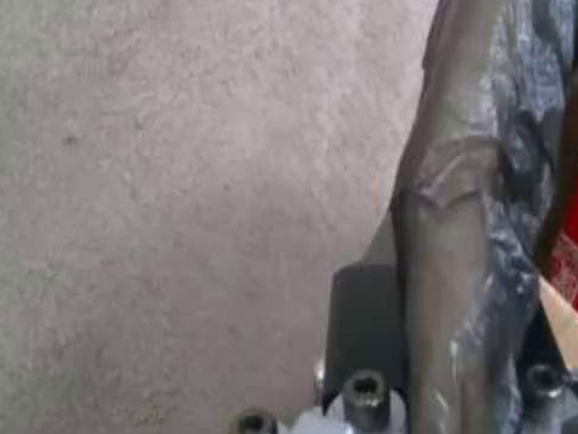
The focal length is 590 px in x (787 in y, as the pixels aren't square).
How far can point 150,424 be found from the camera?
1.079 feet

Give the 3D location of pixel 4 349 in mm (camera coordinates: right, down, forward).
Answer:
(-145, 51, 323)

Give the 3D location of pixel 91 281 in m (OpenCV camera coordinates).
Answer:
(-0.106, 0.027, 0.339)

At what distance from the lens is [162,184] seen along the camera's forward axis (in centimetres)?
36.3

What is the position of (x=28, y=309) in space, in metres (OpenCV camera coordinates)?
(-0.135, 0.037, 0.329)

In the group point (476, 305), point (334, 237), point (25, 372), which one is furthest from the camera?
point (334, 237)

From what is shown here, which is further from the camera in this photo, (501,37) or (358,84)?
(358,84)

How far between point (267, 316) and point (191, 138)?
95mm

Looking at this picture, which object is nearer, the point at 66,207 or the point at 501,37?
the point at 501,37

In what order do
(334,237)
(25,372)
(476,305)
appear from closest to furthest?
(476,305) < (25,372) < (334,237)

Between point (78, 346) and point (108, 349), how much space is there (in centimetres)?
1.5

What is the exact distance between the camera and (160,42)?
38.4 cm

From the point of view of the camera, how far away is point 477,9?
0.392 ft

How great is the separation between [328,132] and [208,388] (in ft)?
0.486

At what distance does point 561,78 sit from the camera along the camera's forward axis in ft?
0.391

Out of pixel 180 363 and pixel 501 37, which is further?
pixel 180 363

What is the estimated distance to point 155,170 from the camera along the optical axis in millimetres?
363

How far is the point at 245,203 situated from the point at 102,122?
0.090m

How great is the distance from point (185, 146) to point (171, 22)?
6.4cm

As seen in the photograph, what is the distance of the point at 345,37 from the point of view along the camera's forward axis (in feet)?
1.374

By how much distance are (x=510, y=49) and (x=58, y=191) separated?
289 mm

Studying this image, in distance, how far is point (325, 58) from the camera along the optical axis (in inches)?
16.17

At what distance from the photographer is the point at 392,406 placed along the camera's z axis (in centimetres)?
10.4
